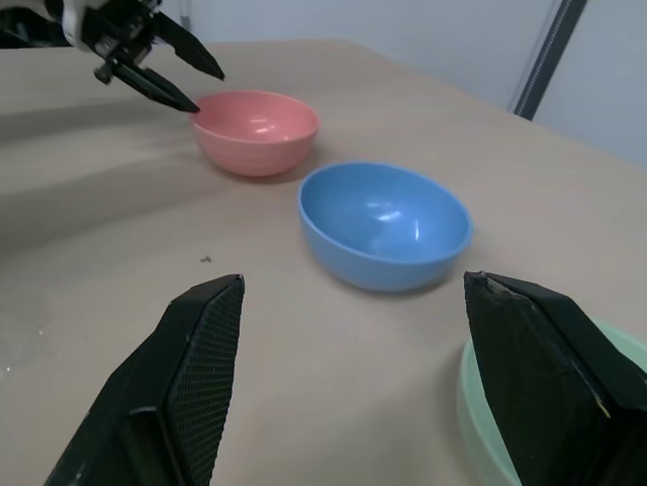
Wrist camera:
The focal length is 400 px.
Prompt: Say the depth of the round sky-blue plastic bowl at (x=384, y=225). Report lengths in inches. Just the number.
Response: 13.4

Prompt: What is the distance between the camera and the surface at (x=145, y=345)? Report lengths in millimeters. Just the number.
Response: 67

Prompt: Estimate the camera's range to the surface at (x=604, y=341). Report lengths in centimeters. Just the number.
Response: 6.4

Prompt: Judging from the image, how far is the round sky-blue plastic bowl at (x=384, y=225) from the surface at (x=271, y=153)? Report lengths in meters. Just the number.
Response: 0.121

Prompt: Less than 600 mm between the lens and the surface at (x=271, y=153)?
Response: yes

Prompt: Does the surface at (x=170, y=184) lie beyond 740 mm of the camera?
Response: no

